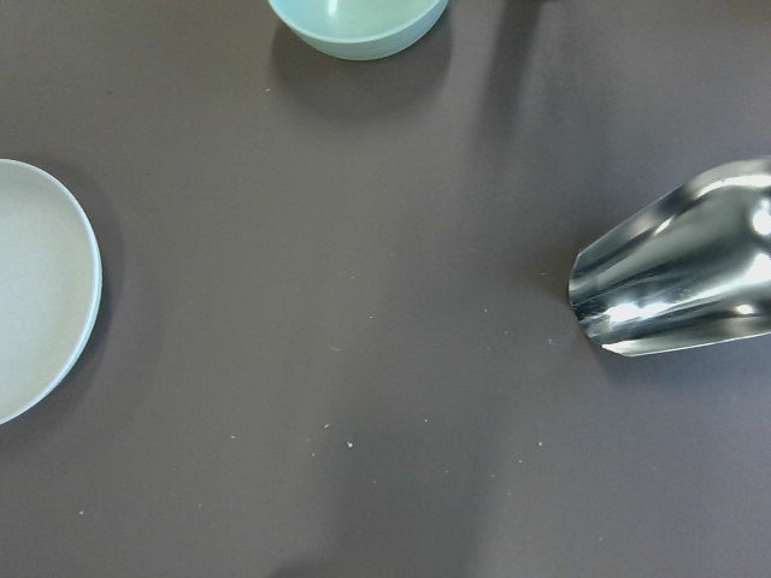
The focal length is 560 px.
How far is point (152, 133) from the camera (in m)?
0.423
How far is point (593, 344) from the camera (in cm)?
34.3
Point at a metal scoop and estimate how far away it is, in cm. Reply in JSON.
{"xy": [672, 279], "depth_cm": 32.1}
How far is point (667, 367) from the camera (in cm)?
33.3
